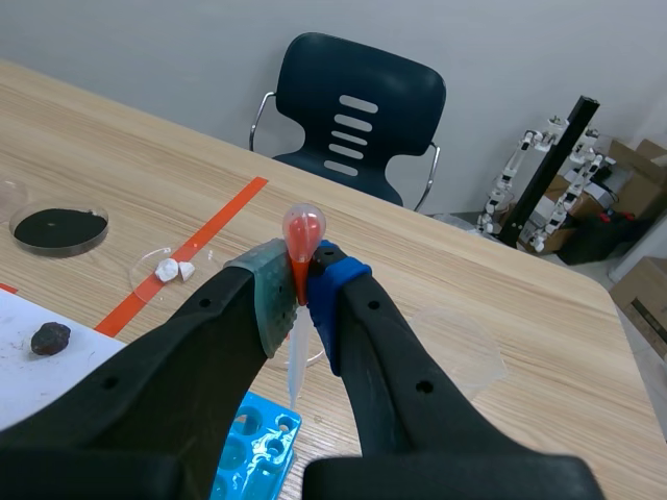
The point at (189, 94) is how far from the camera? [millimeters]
roughly 1206 mm
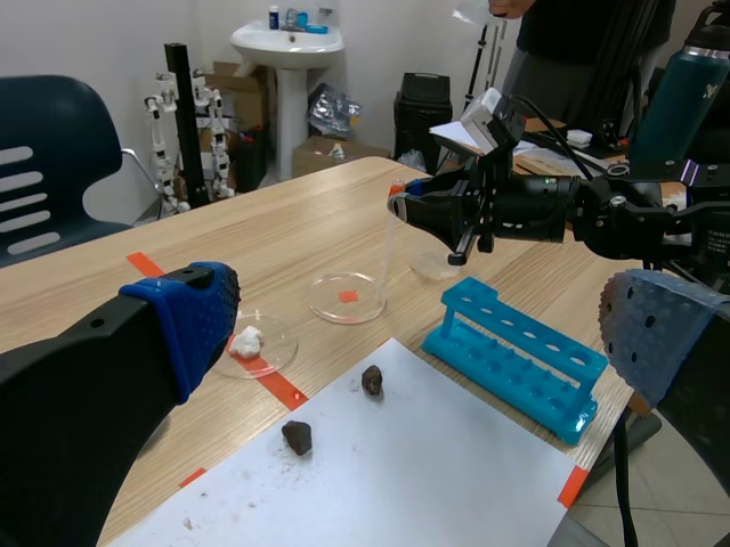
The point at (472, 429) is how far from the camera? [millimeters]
roughly 389 mm
